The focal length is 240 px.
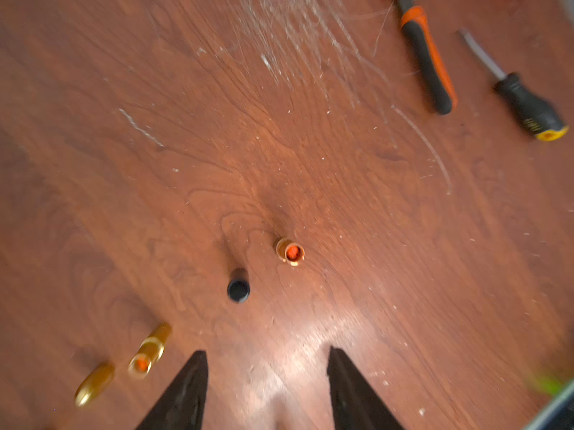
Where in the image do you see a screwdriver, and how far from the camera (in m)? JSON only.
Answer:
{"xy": [527, 108], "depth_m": 0.298}

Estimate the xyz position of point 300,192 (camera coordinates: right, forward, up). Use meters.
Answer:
(0.014, 0.265, 0.022)

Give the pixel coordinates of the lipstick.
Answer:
[289,251]

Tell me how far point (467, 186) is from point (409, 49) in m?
0.163

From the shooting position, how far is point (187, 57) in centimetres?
24.7

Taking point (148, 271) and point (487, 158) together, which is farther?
point (487, 158)

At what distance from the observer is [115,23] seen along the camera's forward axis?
0.772 feet

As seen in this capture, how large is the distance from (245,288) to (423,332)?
0.222m

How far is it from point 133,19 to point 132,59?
0.038 metres

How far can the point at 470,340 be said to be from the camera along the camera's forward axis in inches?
11.83

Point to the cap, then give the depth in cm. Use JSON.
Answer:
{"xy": [239, 287], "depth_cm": 20.9}

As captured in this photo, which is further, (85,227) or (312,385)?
(312,385)

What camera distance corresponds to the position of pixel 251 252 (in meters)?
0.254

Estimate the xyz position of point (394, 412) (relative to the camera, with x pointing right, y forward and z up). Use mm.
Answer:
(123, 281, -213)

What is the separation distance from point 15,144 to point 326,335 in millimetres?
364

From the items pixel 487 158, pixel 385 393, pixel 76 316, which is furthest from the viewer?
pixel 487 158

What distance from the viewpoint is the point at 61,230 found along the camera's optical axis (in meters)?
0.222

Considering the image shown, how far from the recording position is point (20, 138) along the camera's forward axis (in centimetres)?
21.8

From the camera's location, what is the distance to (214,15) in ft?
0.827

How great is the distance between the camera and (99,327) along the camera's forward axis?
226mm
